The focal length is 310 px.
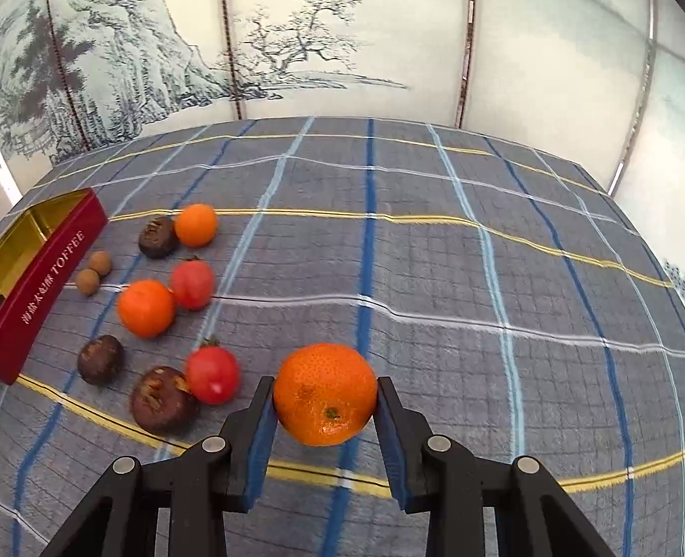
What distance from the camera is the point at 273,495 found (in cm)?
12.0

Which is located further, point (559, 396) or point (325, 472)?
point (559, 396)

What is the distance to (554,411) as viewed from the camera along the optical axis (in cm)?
14.9

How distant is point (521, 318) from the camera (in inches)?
7.91

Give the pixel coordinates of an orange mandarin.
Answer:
(325,393)

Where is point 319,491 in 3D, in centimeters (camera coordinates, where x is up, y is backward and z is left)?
(-10.2, -12.3, 1.0)

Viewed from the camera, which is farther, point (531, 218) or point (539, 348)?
point (531, 218)

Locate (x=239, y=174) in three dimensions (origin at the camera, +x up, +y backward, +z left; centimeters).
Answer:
(12.8, -34.5, 12.2)

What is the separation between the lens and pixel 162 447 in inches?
5.23

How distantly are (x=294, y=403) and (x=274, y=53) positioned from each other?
68.1 cm

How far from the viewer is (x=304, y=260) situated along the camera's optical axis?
23.7 cm

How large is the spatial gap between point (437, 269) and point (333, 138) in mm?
291

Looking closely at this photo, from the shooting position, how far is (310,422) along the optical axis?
9.4 centimetres

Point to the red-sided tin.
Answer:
[41, 292]

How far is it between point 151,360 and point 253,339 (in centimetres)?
7.4

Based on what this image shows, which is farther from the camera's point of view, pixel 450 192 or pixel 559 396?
pixel 450 192

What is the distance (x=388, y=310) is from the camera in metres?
0.203

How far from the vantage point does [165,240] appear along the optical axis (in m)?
0.235
